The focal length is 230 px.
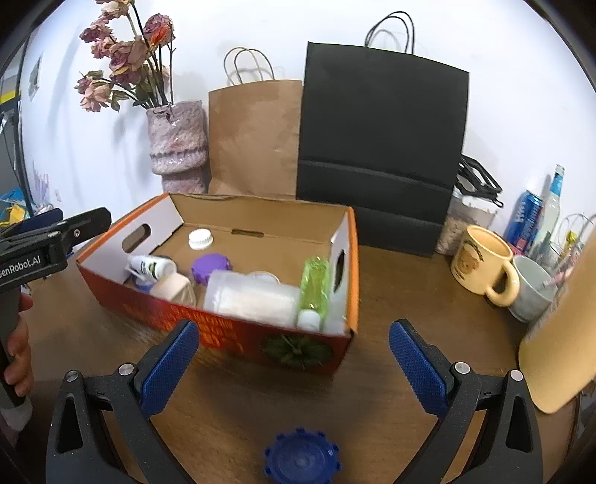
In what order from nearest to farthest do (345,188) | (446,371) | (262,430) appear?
(446,371) < (262,430) < (345,188)

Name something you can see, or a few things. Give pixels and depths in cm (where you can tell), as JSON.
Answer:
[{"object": "yellow mug", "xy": [480, 260], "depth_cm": 25.1}, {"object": "blue gear-shaped lid", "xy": [301, 456]}]

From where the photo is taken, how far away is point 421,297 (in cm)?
27.1

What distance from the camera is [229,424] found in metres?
0.143

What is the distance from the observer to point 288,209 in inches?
13.54

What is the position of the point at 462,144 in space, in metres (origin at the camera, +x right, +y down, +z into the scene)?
(0.245, -0.159, 0.240)

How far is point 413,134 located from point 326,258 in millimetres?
226

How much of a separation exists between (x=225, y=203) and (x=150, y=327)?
0.747 ft

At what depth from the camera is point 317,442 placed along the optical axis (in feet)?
0.396

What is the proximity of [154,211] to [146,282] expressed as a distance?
146 millimetres

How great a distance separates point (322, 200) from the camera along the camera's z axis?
1.170 ft

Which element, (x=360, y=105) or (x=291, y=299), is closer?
(x=291, y=299)

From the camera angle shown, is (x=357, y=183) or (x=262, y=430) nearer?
(x=262, y=430)

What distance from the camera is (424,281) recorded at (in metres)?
0.298

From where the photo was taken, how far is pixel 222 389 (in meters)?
0.169

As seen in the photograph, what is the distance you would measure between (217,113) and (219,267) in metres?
0.320

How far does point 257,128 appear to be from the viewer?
36.2cm

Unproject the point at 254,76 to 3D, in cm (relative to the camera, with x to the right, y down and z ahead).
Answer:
(-8.1, -35.5, 35.7)
